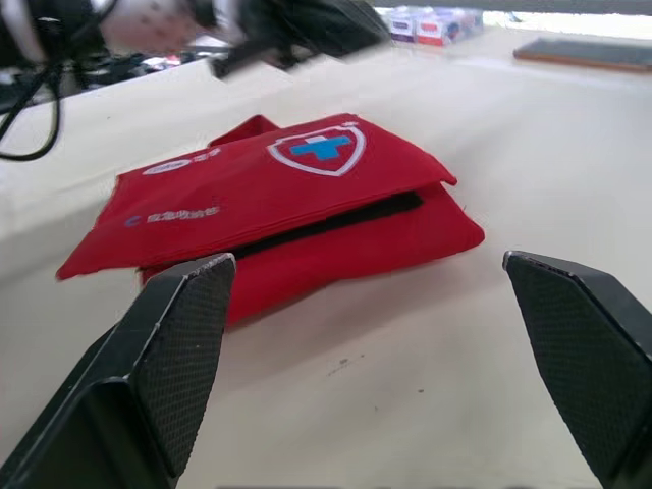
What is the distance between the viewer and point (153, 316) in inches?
2.58

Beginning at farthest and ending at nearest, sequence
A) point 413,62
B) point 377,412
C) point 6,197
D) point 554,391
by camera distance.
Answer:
point 413,62
point 6,197
point 377,412
point 554,391

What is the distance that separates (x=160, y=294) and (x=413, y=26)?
0.67 m

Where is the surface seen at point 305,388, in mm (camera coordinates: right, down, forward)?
(-10, 65, 173)

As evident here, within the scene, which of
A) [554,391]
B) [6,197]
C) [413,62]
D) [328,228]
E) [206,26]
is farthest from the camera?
[413,62]

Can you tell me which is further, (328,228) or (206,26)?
(206,26)

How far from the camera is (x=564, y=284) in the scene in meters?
0.08

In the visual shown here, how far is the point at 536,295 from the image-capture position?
88mm

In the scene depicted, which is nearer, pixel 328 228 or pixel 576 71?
pixel 328 228

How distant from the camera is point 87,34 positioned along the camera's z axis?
27.6 cm

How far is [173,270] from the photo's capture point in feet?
0.27

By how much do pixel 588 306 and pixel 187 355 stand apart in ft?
0.24

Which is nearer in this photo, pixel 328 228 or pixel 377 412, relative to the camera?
pixel 377 412

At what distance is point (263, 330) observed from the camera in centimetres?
20.5

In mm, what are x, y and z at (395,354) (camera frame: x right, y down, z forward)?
(31, 51, 179)

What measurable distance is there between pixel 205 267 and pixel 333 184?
12.3cm

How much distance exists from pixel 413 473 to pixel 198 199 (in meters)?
0.16

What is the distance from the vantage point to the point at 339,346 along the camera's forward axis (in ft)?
0.62

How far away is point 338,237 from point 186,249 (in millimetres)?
77

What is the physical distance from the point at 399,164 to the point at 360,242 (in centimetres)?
4.6

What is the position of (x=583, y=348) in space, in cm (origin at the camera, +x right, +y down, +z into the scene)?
(4.7, 2.0, 7.1)

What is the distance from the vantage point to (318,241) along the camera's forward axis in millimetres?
209

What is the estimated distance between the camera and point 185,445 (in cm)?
7.0
